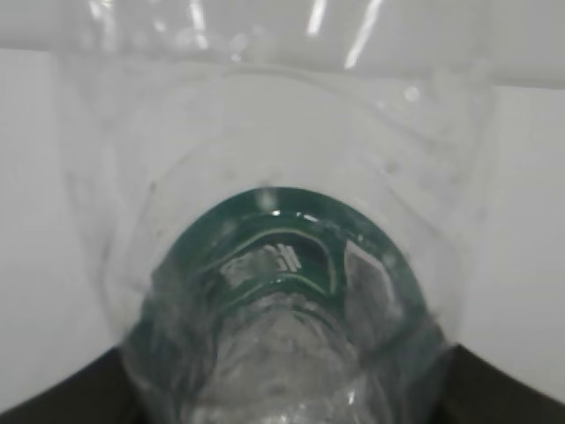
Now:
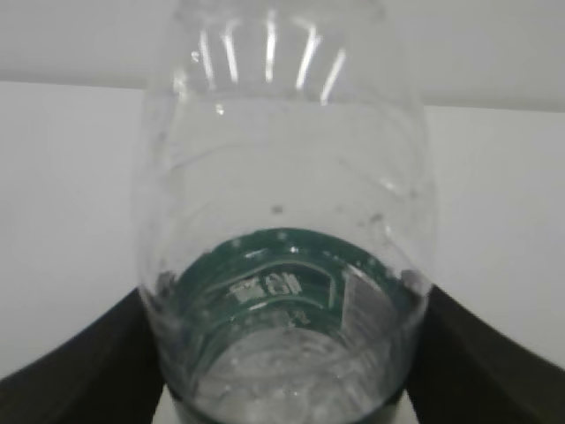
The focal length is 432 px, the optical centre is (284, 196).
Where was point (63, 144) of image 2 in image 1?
[12, 105]
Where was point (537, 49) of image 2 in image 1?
[525, 14]
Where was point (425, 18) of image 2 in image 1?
out of view
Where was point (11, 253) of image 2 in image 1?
out of view
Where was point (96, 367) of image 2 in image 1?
on the gripper
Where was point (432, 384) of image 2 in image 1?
on the gripper
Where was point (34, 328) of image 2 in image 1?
out of view
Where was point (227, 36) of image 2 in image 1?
out of view
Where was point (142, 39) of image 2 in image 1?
out of view
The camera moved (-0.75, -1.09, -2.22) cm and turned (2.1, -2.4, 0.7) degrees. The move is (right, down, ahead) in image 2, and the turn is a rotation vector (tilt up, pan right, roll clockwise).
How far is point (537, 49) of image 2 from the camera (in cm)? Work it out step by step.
Same point in image 1: (525, 14)
Lens distortion: small
Without the rotation = (525, 14) rotated by (-2.1, 2.4, -0.7) degrees = (543, 25)
Shift in y = 25 - 49 = -24 px
Pixels from centre = 25 - 196 = -171 px
Depth = (focal length * move down - pixels from centre * move ahead) / shift = (432 * (-1.09) - (-171) * (-2.22)) / (-24) = (-470.88 - 379.62) / (-24) = -850.5 / (-24) = 35.4 cm
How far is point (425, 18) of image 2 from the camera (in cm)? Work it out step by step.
Same point in image 1: out of view, so can't triangulate
Depth ≈ 35.1 cm
